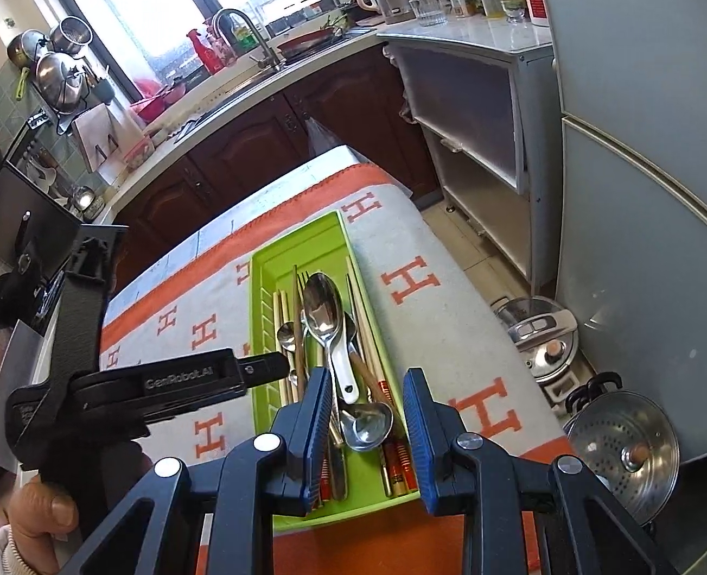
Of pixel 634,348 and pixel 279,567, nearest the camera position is pixel 279,567.
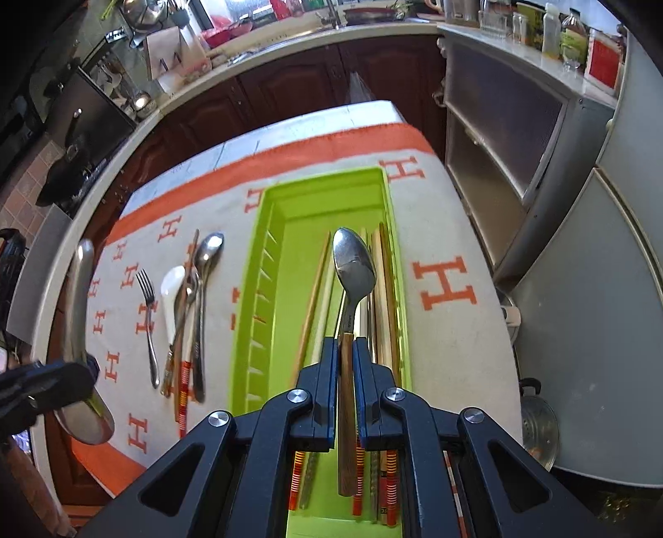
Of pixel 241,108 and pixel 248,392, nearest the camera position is pixel 248,392.
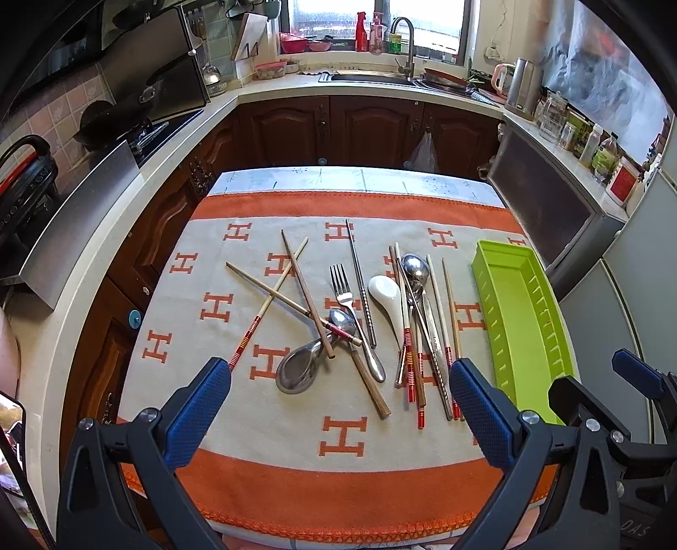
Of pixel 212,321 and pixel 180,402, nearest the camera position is pixel 180,402.
